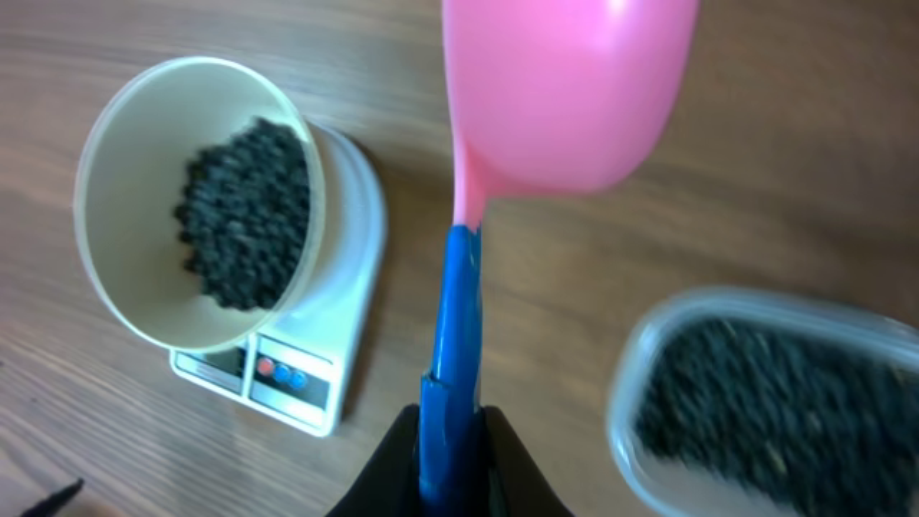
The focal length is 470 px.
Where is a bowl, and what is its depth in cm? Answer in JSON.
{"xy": [196, 99], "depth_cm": 29.0}
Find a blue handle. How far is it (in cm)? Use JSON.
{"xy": [451, 418], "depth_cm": 7.0}
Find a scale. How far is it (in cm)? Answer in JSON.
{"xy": [282, 374], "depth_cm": 34.4}
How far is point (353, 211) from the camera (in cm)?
30.5
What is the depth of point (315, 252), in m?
0.248
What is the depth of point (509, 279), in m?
0.320
